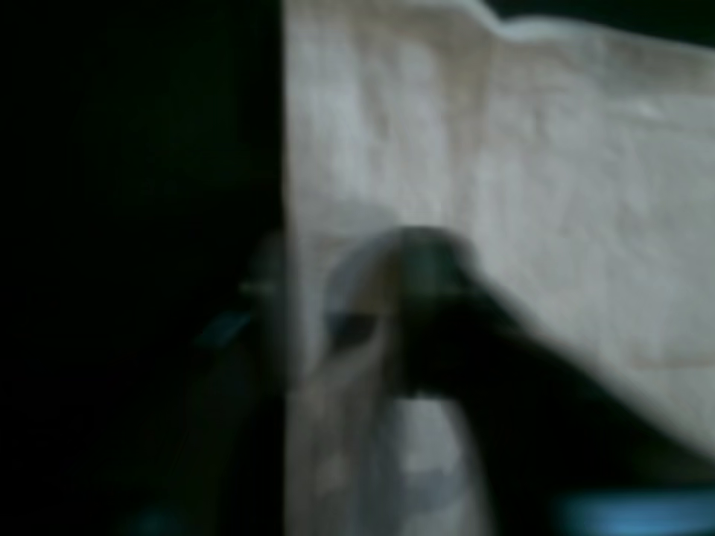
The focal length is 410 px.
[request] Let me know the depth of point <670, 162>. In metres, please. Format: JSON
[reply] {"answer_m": 0.108}
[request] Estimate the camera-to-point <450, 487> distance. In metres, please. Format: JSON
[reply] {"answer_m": 0.099}
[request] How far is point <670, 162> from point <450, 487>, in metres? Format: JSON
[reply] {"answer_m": 0.103}
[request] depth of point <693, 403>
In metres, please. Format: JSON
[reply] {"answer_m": 0.109}
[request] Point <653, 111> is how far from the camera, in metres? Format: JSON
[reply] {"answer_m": 0.107}
